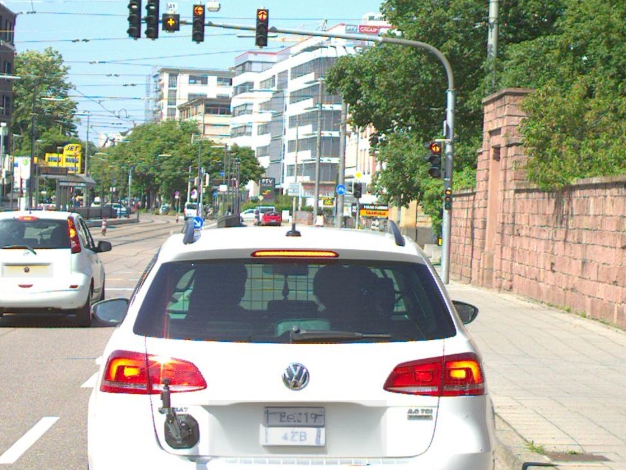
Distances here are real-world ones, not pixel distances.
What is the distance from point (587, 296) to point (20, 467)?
809 inches

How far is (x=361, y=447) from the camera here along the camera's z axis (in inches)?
327

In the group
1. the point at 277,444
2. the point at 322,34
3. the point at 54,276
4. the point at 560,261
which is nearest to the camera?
the point at 277,444

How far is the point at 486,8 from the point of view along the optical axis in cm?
5792

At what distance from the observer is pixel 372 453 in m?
8.46

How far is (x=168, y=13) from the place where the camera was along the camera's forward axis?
48730 mm

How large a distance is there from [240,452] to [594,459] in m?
5.20

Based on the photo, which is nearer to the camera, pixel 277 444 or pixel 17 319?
pixel 277 444

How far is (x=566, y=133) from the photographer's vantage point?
113 ft

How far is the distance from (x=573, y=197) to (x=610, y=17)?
46.7 feet

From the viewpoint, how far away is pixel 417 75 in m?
59.3

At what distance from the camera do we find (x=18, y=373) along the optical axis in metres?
20.6

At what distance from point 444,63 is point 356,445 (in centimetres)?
5036

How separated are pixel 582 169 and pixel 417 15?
25804 mm

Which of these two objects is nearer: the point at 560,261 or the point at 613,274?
the point at 613,274

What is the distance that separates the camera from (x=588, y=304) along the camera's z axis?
32.7m

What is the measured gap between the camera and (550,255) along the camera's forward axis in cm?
3772

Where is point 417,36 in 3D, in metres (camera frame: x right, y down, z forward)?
(2.83, -5.37, 60.10)

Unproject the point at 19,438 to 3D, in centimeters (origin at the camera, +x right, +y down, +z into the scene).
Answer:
(-196, 135, 1474)

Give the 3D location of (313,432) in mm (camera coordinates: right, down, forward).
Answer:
(0, 739, 8317)

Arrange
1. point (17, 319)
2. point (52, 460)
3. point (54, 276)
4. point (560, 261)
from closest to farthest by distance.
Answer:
1. point (52, 460)
2. point (54, 276)
3. point (17, 319)
4. point (560, 261)

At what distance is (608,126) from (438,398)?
26.4 m

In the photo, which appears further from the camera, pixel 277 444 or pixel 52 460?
pixel 52 460
